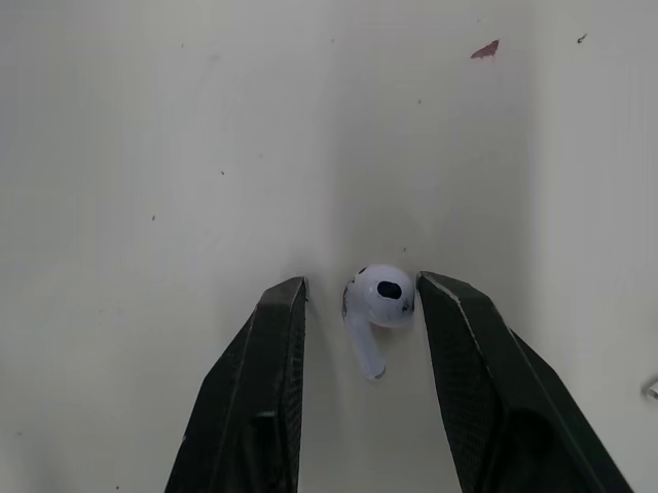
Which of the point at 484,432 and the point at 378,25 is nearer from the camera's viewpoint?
the point at 484,432

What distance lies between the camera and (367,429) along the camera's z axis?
0.105m

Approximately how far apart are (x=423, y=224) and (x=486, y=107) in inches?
1.27

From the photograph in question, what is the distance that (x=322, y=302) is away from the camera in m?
0.104

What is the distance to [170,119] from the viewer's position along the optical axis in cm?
9.7

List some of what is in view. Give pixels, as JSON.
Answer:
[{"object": "counter", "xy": [155, 154]}]

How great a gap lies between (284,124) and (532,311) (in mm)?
80

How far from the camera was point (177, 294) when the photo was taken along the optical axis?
10.5 centimetres

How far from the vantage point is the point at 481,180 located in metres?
0.100

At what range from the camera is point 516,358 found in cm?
6.4

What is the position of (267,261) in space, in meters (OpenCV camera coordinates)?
(-0.016, 0.003, 0.103)

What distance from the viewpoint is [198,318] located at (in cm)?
10.6

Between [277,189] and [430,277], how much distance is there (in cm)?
4.3

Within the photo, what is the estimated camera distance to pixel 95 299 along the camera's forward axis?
10.5 centimetres

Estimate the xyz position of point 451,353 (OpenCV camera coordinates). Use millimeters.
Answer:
(23, 20, 77)

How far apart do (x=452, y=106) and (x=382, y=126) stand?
0.058ft

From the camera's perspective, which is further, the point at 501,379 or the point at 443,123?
the point at 443,123

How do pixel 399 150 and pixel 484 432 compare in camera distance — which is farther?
pixel 399 150
